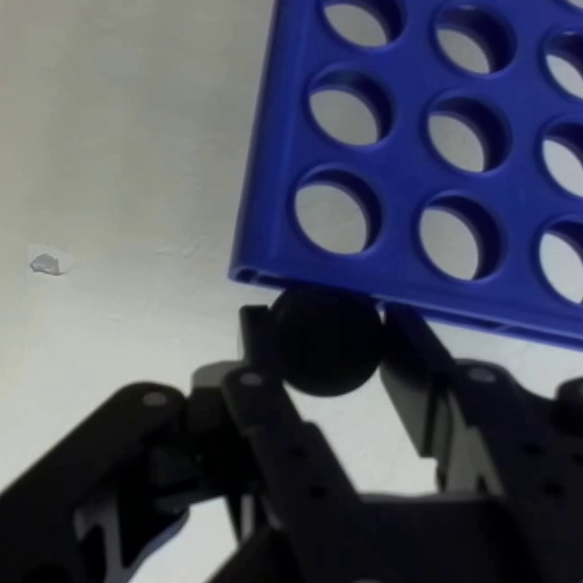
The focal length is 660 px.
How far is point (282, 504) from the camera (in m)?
0.09
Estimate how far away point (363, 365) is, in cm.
16.7
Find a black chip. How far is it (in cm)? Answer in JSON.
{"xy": [325, 350], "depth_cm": 16.7}
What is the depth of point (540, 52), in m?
0.20
